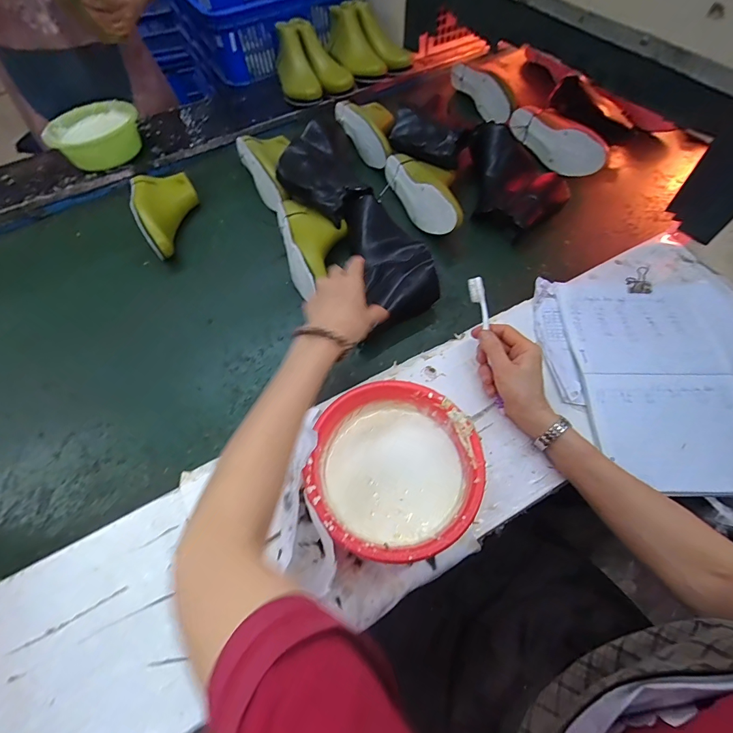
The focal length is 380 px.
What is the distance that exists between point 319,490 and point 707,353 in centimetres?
57.0

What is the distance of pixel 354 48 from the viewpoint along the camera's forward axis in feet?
3.328

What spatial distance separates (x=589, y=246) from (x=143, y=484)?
829 millimetres

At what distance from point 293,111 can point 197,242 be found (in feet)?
1.487

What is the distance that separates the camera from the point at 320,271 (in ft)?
1.996

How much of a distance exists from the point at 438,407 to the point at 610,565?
476 millimetres

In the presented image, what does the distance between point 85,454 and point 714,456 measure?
33.18 inches

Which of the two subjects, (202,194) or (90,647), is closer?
(90,647)

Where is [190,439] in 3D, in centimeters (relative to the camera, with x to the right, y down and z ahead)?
(-25.7, 10.6, 55.7)

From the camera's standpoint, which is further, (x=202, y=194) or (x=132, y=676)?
(x=202, y=194)

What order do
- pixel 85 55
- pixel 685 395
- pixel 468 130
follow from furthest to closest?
pixel 85 55 > pixel 468 130 > pixel 685 395

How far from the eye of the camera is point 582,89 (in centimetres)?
83.6

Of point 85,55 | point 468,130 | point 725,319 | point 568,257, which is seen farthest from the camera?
point 85,55

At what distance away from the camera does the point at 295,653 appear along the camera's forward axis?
180 millimetres

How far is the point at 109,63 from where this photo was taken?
89.1 cm

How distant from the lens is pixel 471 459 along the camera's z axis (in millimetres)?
422

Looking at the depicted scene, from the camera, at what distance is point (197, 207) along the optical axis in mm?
833

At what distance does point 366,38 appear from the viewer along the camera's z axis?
1.004 meters

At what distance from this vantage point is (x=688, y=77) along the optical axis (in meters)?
0.550

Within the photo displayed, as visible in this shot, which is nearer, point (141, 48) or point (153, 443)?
point (153, 443)

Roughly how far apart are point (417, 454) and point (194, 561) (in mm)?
277

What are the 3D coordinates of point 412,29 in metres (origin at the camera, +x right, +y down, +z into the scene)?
(0.123, -0.903, 1.023)

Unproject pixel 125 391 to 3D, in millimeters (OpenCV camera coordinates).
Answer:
(-382, 40, 605)
